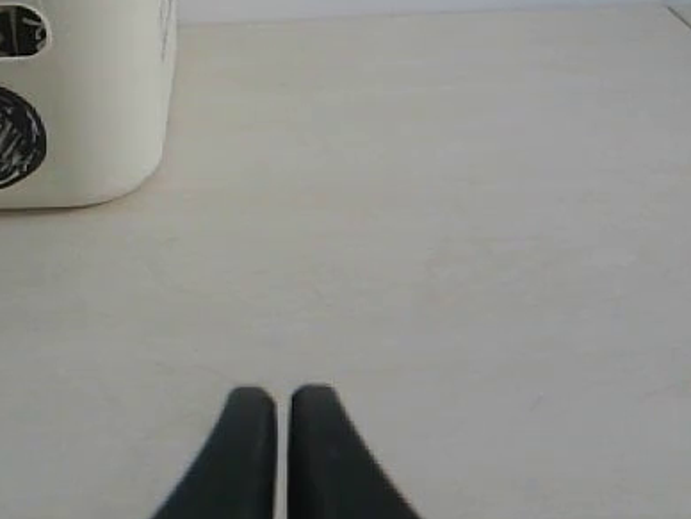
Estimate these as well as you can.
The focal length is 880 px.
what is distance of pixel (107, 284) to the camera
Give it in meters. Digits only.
0.410

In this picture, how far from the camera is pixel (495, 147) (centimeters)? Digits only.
51.9

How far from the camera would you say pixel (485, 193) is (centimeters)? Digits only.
47.9

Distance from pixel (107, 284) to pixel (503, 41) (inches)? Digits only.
14.2

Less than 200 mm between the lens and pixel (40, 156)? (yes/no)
no

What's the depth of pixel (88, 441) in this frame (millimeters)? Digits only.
337

